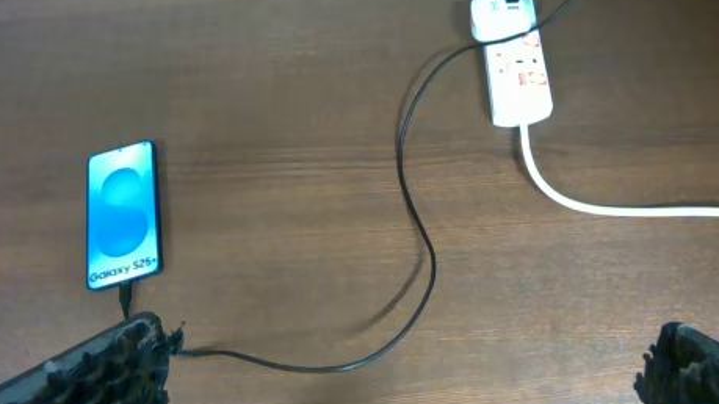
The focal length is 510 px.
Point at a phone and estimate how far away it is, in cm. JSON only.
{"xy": [124, 212], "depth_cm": 53.6}
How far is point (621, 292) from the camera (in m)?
0.482
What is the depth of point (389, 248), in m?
0.512
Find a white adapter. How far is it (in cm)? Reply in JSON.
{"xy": [514, 58], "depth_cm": 58.1}
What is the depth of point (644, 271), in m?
0.490
